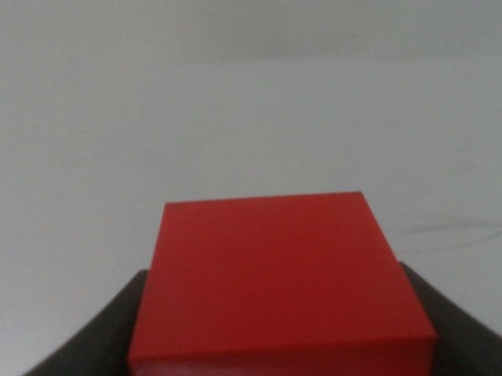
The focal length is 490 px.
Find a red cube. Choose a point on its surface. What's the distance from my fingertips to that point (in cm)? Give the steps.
Where the fingertips would meet: pixel (283, 301), depth ≈ 11.9 cm
Red cube: pixel (280, 298), depth ≈ 9.0 cm
Forward = object depth − fingertip depth = 9.0 − 11.9 = -2.9 cm
Right of the fingertips ≈ -0.1 cm
Down from the fingertips ≈ -0.7 cm
Total distance = √(forward² + right² + down²) = √((-2.9)² + (-0.1)² + (-0.7)²) = 3.0 cm
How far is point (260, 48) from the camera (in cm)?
19.5
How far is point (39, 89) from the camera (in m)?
0.191
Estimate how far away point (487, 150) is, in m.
0.216
